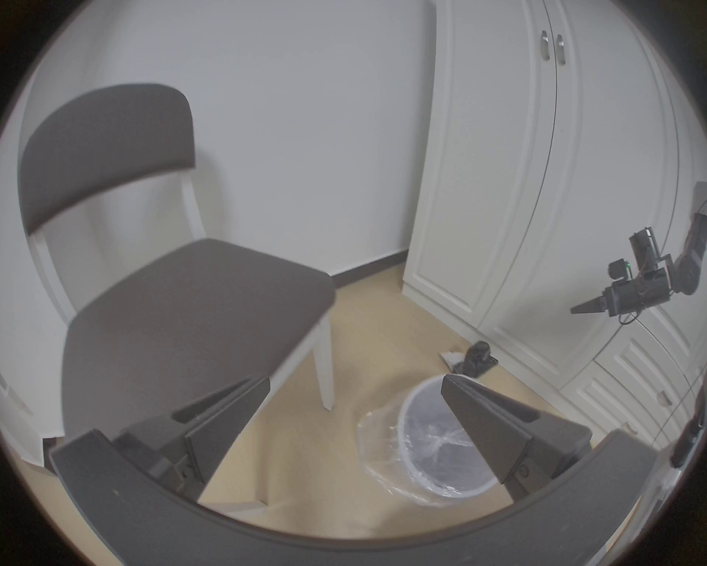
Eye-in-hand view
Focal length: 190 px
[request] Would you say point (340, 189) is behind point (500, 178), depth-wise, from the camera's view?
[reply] yes
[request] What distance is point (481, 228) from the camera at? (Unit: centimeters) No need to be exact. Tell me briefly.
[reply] 53 cm from the camera.
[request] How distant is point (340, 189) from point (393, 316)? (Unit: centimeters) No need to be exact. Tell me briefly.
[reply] ~57 cm
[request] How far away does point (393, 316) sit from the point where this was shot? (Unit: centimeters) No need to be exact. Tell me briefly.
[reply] Maybe 82 cm.
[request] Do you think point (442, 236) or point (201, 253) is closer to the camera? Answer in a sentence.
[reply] It's point (201, 253).
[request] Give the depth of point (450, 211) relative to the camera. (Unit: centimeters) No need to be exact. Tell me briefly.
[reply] Close to 60 cm.
